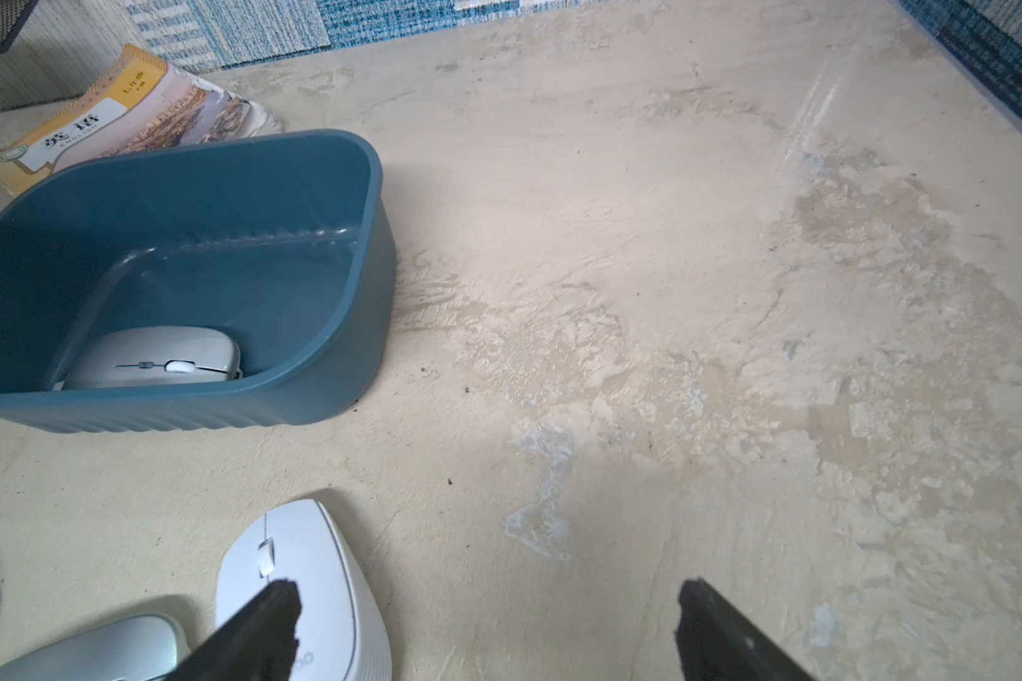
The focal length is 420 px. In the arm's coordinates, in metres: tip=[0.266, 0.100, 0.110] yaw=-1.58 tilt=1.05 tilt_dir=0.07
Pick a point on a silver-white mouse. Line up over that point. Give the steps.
Silver-white mouse: at (155, 358)
Where the gripper would land: (521, 635)
Gap right in the picture ≈ -0.200 m
Gap up in the picture ≈ 0.124 m
Picture right, in the arm's axes = (cos(yaw), sin(yaw)) = (cos(-1.58), sin(-1.58)) = (-0.009, -1.000)
Picture up, in the arm's axes = (-sin(yaw), cos(yaw)) = (1.000, -0.009)
Move = gap right × picture right + gap up × picture up = -0.200 × (-0.009, -1.000) + 0.124 × (1.000, -0.009) = (0.126, 0.199) m
Goal = tip + move = (0.266, 0.100) + (0.126, 0.199) = (0.392, 0.299) m
Length of the move = √(0.126² + 0.199²) = 0.236 m
Lined up already (within 0.02 m)? 0.236 ≥ 0.02, so no
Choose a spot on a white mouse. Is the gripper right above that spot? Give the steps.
White mouse: at (317, 582)
Where the gripper would land: (521, 635)
Gap right in the picture ≈ -0.081 m
Gap up in the picture ≈ 0.016 m
Picture right, in the arm's axes = (cos(yaw), sin(yaw)) = (cos(-1.58), sin(-1.58)) = (-0.009, -1.000)
Picture up, in the arm's axes = (-sin(yaw), cos(yaw)) = (1.000, -0.009)
Move = gap right × picture right + gap up × picture up = -0.081 × (-0.009, -1.000) + 0.016 × (1.000, -0.009) = (0.017, 0.081) m
Goal = tip + move = (0.266, 0.100) + (0.017, 0.081) = (0.283, 0.181) m
Length of the move = √(0.017² + 0.081²) = 0.083 m
Lined up (within 0.02 m)? 0.083 ≥ 0.02, so no
